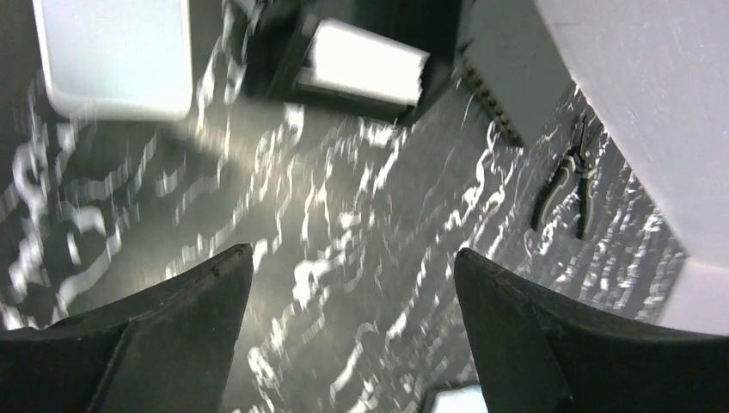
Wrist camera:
So how far is the spot at (223,65) from the white rectangle at pixel (364,60), in inches?
3.8 inches.
The spot at (132,118) nearer to the lens than the spot at (554,126)?
Yes.
distance from camera to the white rectangle at pixel (364,60), in inches?
9.4 inches.
Distance of the spot at (616,196) from the lens, in inches?
22.6 inches.
Which one is less deep in the scene, the spot at (33,54) or the spot at (223,65)?
The spot at (33,54).
Is the separation between the spot at (701,349) and the camera under 3 inches?
Yes.
Checking: how far is the spot at (257,132) from my camera right now, in inches?
10.7 inches.
The spot at (132,118) is how far from the spot at (257,132), in inches?
3.1 inches.
